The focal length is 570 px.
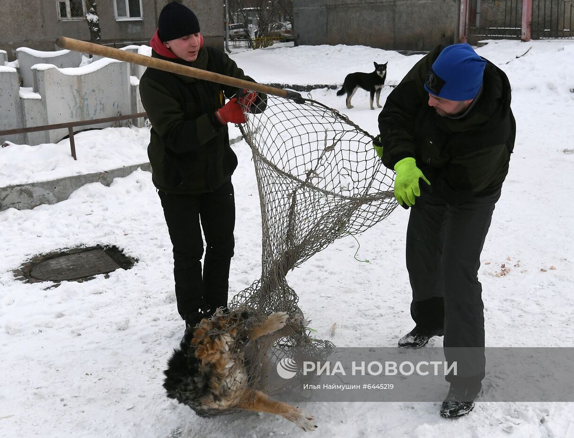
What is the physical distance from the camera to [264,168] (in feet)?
10.3

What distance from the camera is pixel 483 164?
2.50 meters

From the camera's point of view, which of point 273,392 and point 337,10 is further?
point 337,10

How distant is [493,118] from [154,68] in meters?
1.67

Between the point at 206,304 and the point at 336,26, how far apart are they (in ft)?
51.9

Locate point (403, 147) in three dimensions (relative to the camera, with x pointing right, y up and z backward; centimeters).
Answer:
(57, 35, -277)

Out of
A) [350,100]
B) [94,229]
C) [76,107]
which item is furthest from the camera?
[350,100]

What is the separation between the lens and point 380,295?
13.4ft

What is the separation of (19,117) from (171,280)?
4422 millimetres

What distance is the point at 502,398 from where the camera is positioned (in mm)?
2890

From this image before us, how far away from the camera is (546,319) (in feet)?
11.8

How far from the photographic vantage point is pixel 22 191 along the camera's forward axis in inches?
238

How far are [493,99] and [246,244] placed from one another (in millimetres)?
3029

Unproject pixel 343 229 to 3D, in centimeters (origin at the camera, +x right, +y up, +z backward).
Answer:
(32, -6, -320)

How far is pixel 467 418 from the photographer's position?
2.75m

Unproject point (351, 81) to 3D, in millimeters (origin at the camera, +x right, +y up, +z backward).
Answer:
(1316, 2809, -11596)

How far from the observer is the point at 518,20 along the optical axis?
14480 millimetres

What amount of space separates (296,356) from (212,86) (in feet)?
5.16

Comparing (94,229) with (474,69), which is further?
(94,229)

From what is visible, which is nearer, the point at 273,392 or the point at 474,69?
the point at 474,69

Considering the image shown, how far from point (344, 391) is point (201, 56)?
6.54ft

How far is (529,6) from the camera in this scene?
13.3 meters

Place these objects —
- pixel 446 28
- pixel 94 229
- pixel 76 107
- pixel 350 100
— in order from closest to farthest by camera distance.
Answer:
pixel 94 229
pixel 76 107
pixel 350 100
pixel 446 28
